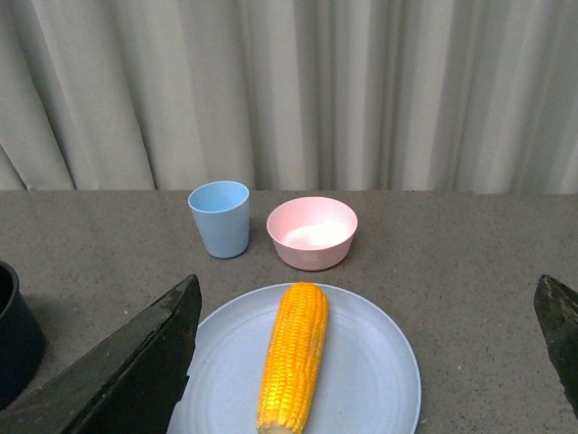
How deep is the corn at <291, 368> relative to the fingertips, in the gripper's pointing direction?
0.148 meters forward.
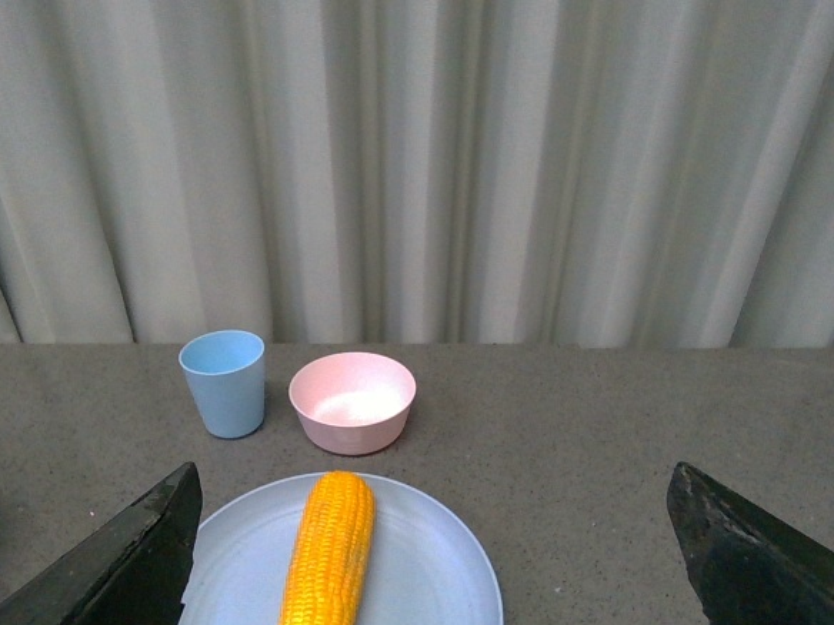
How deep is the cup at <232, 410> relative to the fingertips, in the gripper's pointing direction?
0.349 meters forward.
